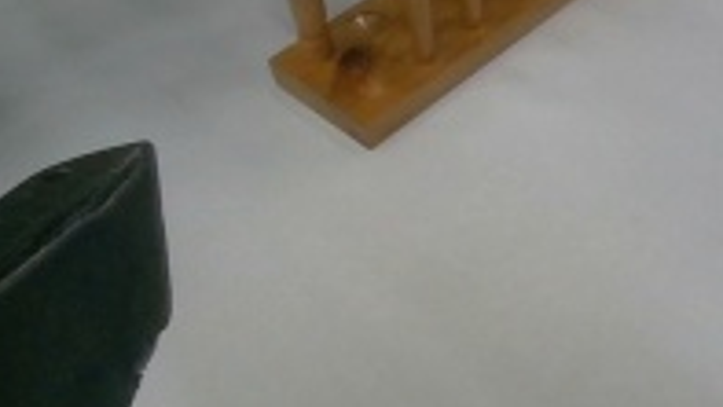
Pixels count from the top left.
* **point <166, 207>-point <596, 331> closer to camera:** point <596, 331>
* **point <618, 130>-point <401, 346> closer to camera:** point <401, 346>
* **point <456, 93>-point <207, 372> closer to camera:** point <207, 372>
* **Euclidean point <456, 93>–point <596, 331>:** 5 inches
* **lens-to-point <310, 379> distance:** 11 inches
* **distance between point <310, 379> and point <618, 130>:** 6 inches
